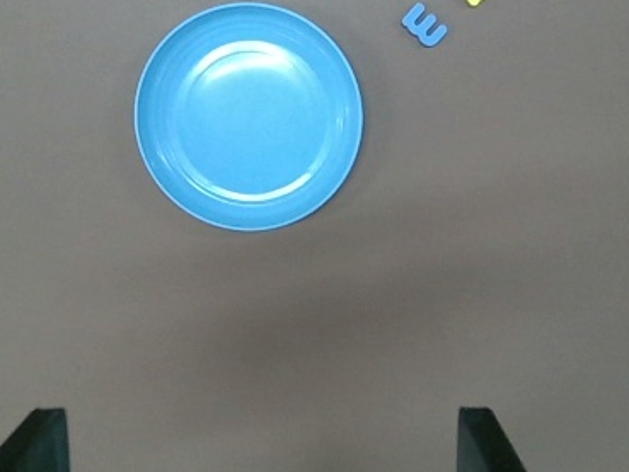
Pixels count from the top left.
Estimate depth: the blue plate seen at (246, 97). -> 58.8 centimeters
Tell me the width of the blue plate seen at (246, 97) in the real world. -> 19.7 centimeters
